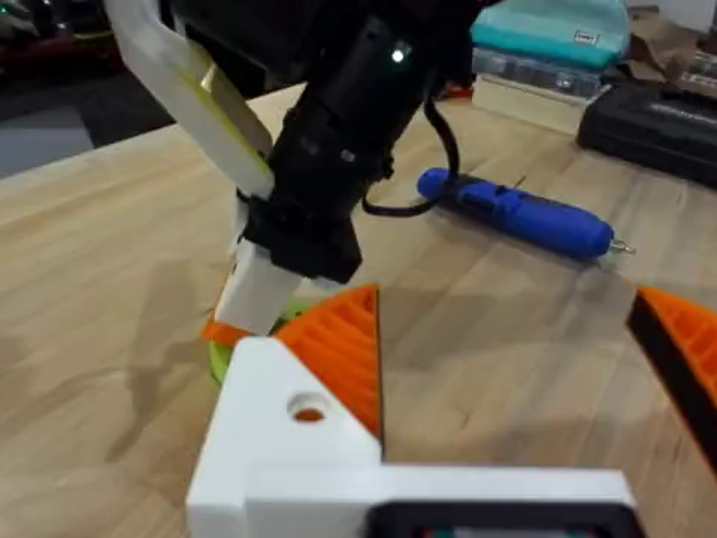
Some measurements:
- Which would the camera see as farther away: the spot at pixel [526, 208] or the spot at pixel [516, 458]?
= spot at pixel [526, 208]
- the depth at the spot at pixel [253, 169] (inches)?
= 10.7
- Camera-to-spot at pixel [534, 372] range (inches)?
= 15.6
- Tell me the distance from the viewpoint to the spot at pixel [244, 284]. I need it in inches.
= 12.0
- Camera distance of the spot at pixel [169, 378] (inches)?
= 14.6
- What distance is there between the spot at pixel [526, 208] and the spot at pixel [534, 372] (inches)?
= 7.7
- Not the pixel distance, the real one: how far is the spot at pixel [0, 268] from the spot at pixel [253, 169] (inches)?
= 12.3
